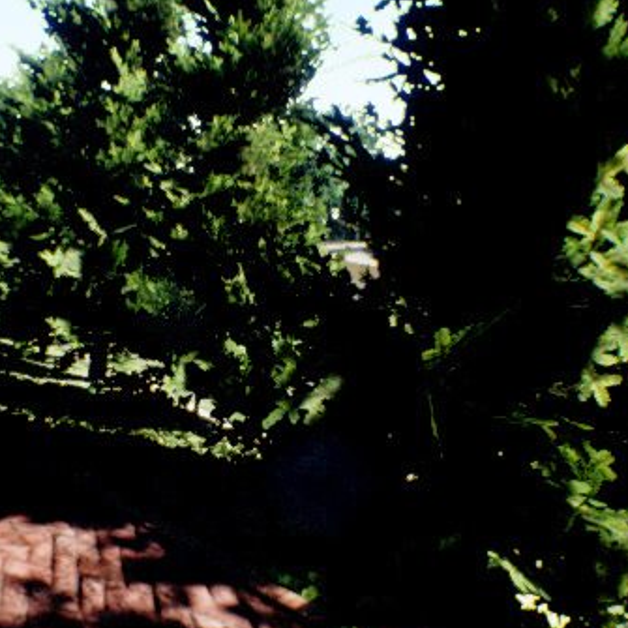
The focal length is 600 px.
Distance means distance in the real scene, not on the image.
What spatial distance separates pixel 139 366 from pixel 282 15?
1454cm

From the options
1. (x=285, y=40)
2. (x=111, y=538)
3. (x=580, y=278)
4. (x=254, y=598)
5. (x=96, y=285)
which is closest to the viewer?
(x=254, y=598)

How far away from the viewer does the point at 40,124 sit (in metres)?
17.6

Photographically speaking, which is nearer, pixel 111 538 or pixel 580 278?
pixel 111 538

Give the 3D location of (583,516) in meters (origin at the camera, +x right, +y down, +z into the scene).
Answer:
(1.74, 1.36, 4.09)

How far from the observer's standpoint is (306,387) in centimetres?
437

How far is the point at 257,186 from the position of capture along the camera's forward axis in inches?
335

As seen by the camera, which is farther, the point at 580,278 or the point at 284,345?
the point at 580,278

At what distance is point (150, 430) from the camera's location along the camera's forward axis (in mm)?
8549

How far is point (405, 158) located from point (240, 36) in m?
4.85

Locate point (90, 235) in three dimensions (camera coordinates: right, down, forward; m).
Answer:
(-5.43, -1.85, 14.13)

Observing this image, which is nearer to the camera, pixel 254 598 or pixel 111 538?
pixel 254 598

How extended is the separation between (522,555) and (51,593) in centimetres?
302

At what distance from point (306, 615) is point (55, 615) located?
157 cm

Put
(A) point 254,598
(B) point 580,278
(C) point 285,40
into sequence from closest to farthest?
(A) point 254,598
(B) point 580,278
(C) point 285,40

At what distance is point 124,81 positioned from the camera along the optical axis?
13457mm

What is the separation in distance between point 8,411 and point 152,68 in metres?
10.8

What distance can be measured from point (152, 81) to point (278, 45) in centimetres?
641

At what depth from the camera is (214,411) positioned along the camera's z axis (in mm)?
5283

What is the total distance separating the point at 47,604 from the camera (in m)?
3.18

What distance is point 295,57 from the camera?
9.08 metres

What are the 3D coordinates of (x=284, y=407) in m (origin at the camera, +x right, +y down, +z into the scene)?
(-0.24, 0.67, 4.18)

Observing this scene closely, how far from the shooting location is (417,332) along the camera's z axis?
15.5 feet
